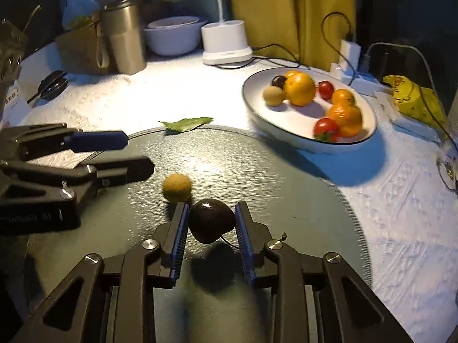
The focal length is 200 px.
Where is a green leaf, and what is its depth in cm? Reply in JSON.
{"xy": [187, 123], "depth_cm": 23.1}
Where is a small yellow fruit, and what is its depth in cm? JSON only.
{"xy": [176, 187], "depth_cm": 14.6}
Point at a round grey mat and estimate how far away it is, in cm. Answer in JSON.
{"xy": [278, 177], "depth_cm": 16.8}
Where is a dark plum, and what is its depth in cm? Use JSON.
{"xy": [212, 224], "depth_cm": 11.0}
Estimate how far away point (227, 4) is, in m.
0.341
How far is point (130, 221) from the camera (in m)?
0.148
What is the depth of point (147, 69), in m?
0.373
